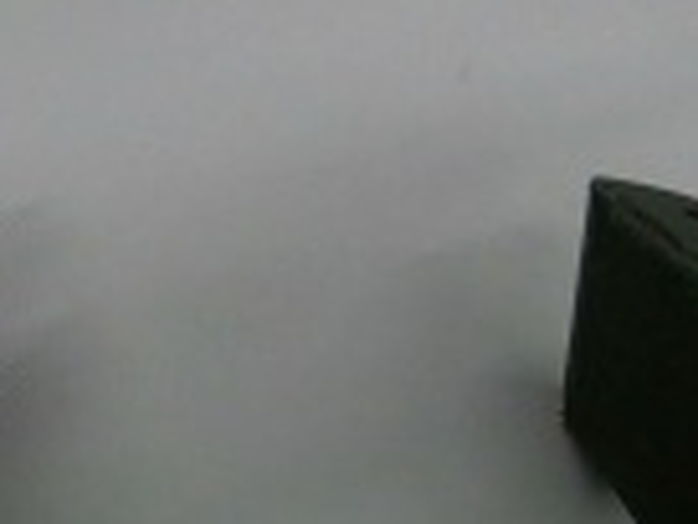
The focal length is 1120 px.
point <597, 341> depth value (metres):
0.097
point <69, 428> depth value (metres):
0.098
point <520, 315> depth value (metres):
0.107
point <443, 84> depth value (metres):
0.136
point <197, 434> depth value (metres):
0.099
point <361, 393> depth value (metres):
0.102
